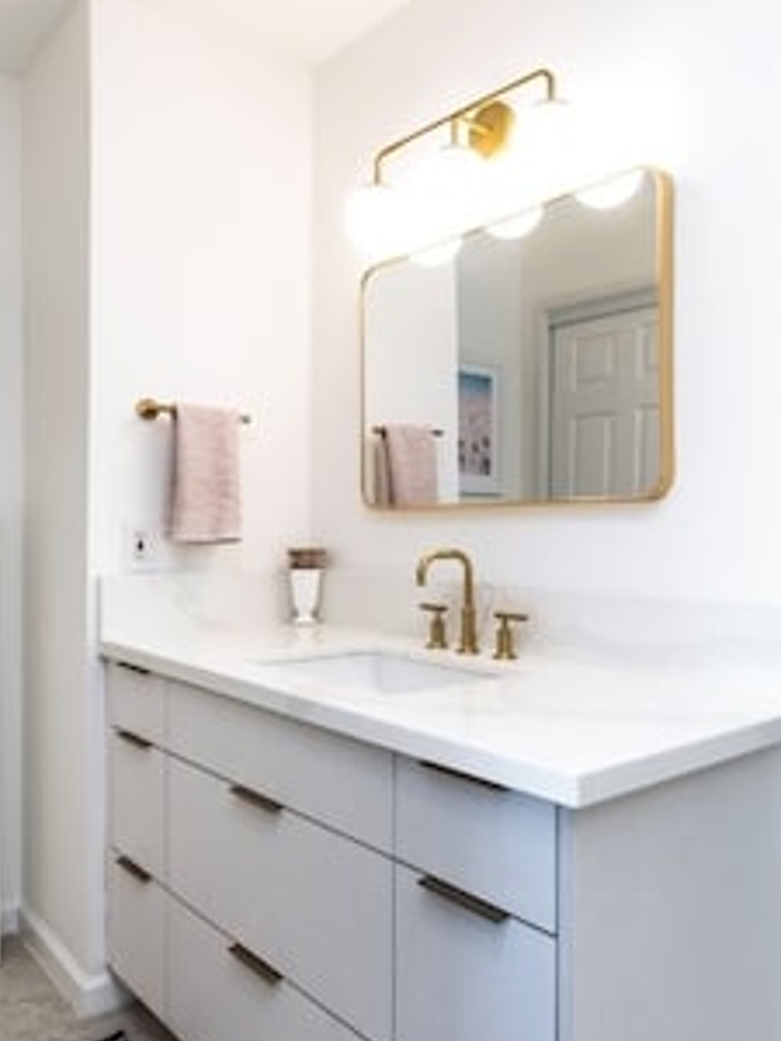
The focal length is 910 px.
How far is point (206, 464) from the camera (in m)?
2.204
